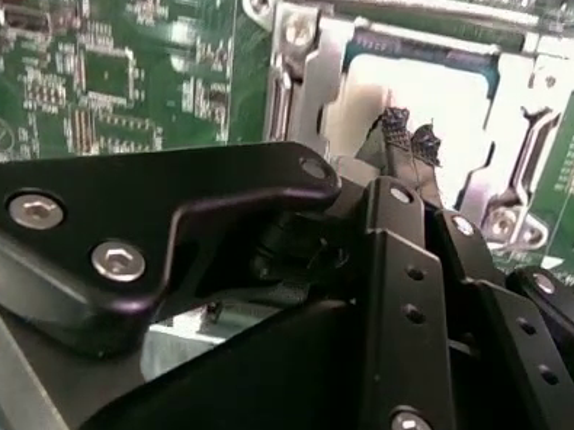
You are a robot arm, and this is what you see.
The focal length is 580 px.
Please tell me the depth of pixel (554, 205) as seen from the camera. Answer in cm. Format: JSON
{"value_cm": 17.1}
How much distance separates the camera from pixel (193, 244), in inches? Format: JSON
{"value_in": 3.7}
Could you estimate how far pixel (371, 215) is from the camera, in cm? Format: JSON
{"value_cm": 10.8}
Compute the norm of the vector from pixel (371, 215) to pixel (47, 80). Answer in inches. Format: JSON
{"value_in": 5.0}
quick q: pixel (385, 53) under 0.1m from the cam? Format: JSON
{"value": false}
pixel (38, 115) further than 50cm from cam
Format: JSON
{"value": false}
